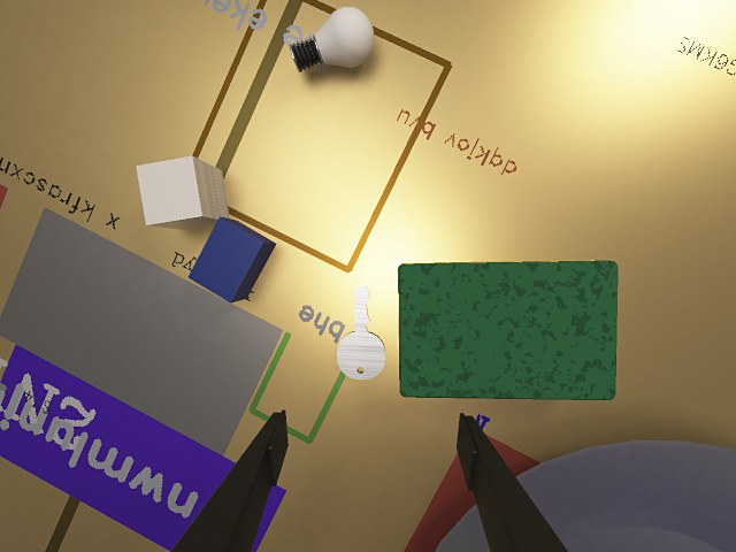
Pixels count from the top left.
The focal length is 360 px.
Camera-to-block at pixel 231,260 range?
about 0.188 m
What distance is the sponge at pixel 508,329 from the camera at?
about 0.169 m
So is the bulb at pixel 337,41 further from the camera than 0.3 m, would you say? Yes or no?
no
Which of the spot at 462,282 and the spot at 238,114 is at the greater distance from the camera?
the spot at 238,114
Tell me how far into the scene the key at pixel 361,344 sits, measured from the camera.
about 0.202 m
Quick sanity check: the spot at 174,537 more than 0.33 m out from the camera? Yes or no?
no
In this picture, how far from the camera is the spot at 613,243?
about 0.191 m
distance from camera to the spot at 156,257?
about 0.213 m
